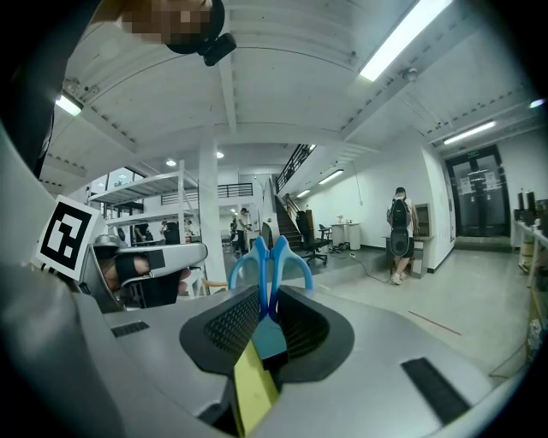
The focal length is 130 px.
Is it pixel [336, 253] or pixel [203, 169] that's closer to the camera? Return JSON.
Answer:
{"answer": "pixel [203, 169]"}
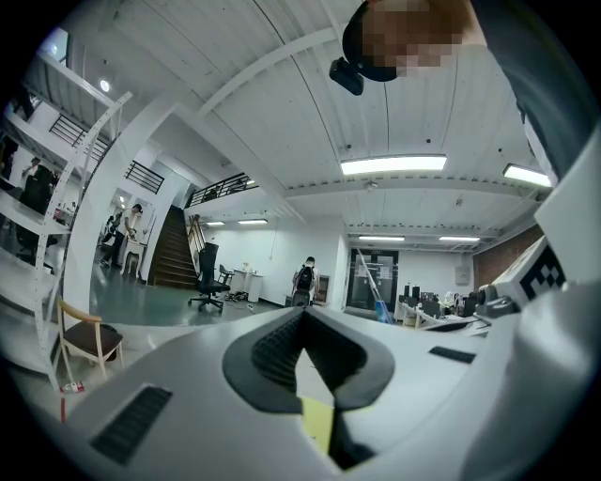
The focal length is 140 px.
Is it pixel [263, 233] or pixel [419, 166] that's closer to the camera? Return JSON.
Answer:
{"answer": "pixel [419, 166]"}
